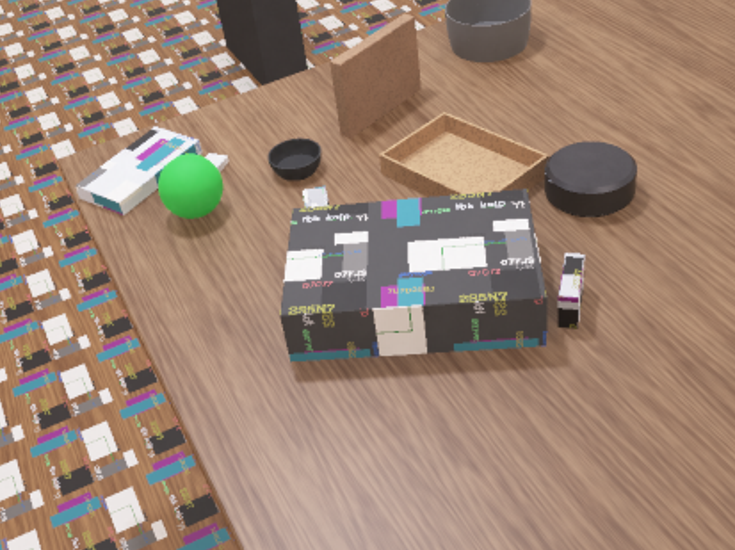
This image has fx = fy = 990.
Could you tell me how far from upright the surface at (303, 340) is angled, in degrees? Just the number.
0

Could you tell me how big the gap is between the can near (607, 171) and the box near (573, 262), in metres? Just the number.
0.093

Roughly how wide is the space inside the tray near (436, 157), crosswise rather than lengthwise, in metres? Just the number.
0.094

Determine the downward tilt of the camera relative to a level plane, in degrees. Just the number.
41

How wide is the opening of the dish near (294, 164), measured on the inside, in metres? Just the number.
0.055

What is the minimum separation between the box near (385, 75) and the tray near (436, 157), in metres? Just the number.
0.076

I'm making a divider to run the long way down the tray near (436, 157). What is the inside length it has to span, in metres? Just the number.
0.134

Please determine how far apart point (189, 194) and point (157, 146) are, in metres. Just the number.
0.153

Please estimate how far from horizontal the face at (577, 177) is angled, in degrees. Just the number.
1

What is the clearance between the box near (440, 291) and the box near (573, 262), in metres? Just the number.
0.012

